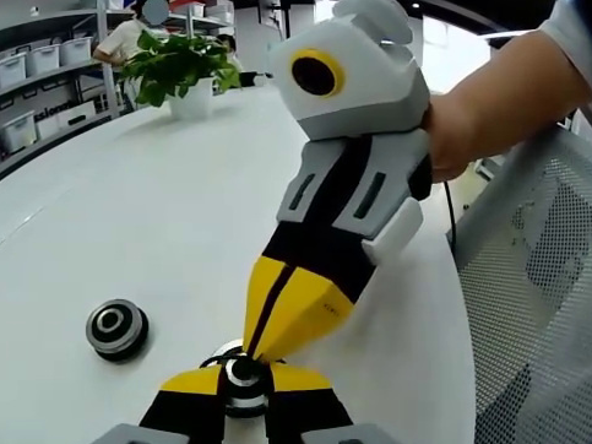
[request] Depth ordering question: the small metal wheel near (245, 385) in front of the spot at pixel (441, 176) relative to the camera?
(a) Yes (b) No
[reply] a
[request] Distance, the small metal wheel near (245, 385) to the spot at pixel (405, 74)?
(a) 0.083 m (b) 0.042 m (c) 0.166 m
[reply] c
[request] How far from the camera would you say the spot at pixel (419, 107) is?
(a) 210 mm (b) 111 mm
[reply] b
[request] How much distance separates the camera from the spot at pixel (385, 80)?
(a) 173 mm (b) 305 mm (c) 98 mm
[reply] c
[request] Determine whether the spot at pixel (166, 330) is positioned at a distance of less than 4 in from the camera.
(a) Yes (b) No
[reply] b
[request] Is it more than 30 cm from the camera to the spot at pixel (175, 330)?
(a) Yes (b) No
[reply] b
